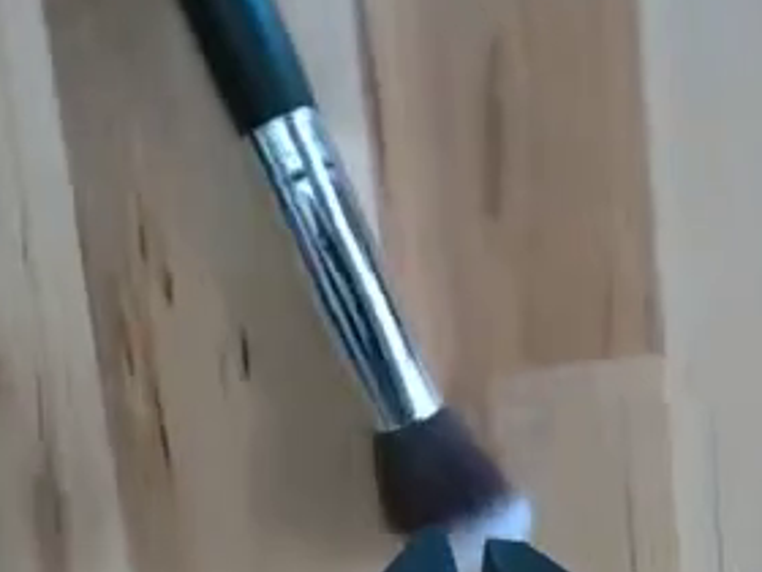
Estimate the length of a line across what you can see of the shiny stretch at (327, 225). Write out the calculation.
Physical size: about 4.7 cm
Edge pixels: (281, 115), (409, 422)
Apparent size = sqrt((409 - 281)^2 + (422 - 115)^2) = 333 px
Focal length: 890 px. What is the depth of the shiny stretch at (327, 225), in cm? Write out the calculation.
Distance from the camera = focal length * physical size / apparent size = 890 * 4.7 / 333 = 12.6 cm
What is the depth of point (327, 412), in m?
0.133
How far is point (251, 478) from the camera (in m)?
0.132
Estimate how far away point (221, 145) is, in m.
0.126
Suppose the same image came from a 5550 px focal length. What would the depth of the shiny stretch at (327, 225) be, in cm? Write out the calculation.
Distance from the camera = focal length * physical size / apparent size = 5550 * 4.7 / 333 = 78.3 cm
